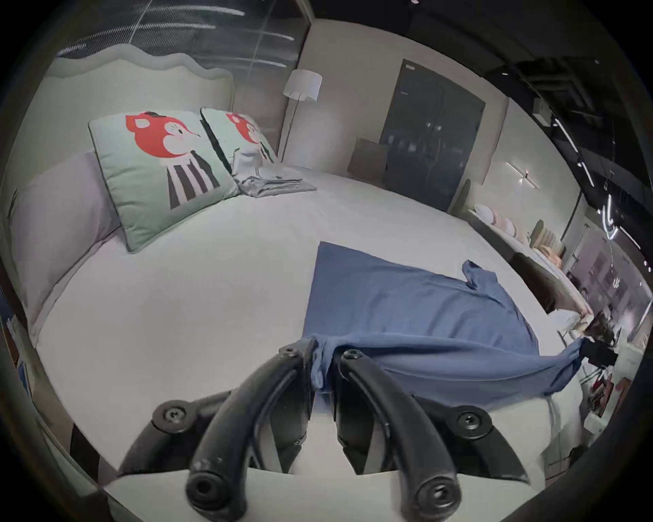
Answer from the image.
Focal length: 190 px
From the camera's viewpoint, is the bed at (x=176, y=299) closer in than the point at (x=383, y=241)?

yep

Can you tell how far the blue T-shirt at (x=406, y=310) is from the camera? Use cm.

32.7 cm

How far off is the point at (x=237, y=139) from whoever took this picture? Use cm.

65.7 cm

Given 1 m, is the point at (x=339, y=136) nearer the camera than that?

nope

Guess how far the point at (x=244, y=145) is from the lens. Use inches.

26.7 in

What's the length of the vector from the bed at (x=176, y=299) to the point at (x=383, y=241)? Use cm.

50.9 cm

